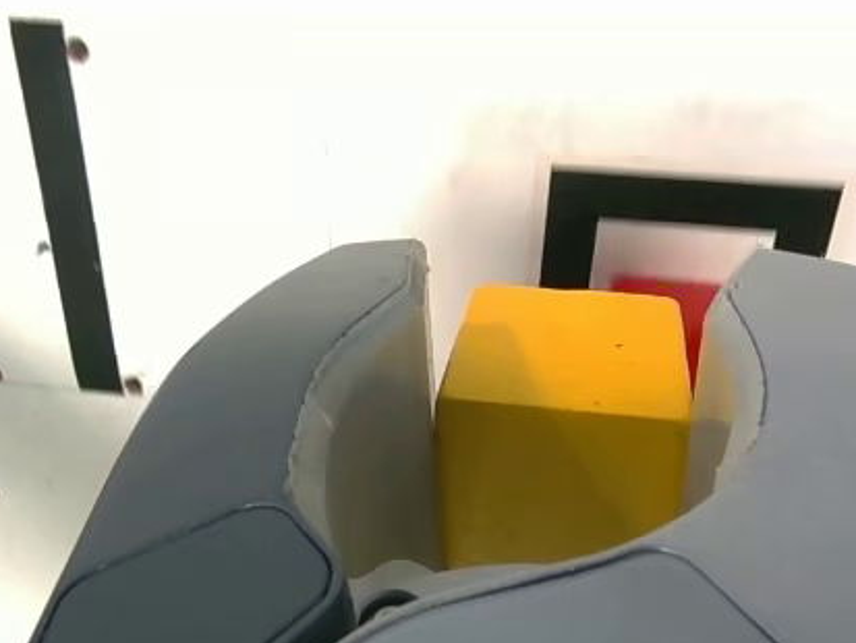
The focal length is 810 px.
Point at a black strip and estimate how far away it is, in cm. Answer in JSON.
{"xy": [40, 40], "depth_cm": 28.0}
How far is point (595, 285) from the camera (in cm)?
29.4
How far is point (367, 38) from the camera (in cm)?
26.6
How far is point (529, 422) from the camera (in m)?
0.119
